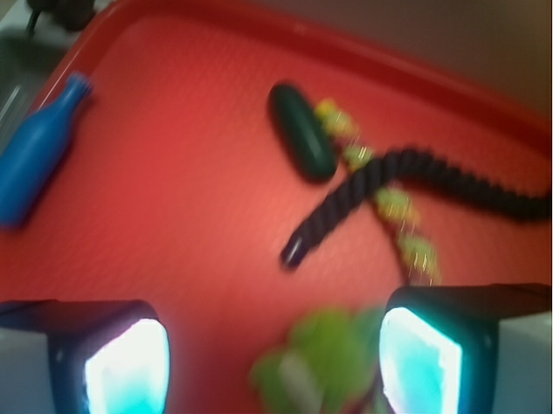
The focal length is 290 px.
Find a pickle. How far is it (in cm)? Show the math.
Position in the image: (302, 129)
Endpoints: (282, 143), (320, 122)
Size in the image = √((320 − 282)² + (143 − 122)²) = 43 px
Real size ≈ 2.9 cm
Distance from the camera = focal length × real size / size in the image = 290 × 2.9 / 43 = 19.6 cm
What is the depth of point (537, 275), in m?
0.167
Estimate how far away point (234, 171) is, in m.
0.190
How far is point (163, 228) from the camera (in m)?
0.182
